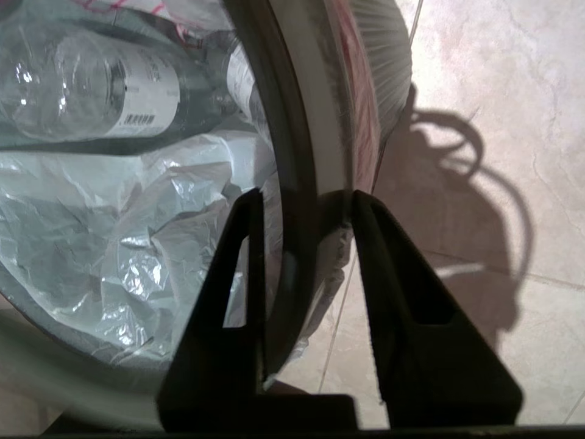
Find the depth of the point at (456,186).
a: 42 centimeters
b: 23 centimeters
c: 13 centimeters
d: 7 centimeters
a
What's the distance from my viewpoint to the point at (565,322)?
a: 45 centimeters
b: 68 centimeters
a
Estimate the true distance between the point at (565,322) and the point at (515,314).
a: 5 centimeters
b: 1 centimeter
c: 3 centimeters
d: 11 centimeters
a
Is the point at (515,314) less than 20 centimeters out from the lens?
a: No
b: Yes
a
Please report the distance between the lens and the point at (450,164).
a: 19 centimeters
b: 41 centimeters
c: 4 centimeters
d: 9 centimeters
b
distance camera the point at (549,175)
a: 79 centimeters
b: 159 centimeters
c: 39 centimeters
c
